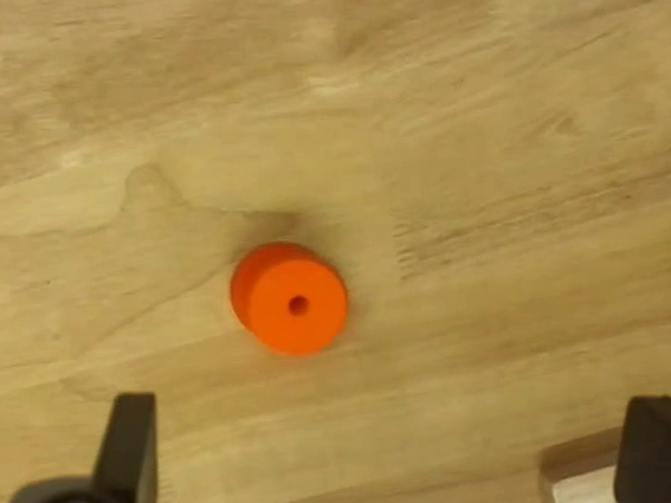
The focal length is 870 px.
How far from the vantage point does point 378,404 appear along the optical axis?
346mm

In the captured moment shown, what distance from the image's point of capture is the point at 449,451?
0.354 m

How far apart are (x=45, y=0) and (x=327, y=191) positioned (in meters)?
0.121

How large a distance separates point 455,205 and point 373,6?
7.7 centimetres

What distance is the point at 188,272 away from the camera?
32.6 cm

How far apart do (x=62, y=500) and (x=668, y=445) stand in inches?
3.89

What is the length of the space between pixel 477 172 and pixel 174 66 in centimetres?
11.7

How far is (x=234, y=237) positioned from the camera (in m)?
0.326

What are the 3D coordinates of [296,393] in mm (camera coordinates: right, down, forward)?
(-16, 56, 341)

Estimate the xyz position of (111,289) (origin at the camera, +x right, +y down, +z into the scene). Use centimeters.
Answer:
(-8.5, 1.4, 32.3)

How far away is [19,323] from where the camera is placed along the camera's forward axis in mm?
321

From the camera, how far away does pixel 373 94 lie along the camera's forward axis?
322mm

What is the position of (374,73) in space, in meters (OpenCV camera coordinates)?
(0.013, -0.063, 0.321)

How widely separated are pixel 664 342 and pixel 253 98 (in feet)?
0.609

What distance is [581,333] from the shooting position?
35.1cm

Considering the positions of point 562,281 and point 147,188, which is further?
point 562,281

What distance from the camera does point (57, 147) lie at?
1.019 feet

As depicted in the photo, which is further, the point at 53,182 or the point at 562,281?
the point at 562,281

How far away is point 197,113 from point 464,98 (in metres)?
0.096

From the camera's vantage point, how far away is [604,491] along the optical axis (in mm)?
357
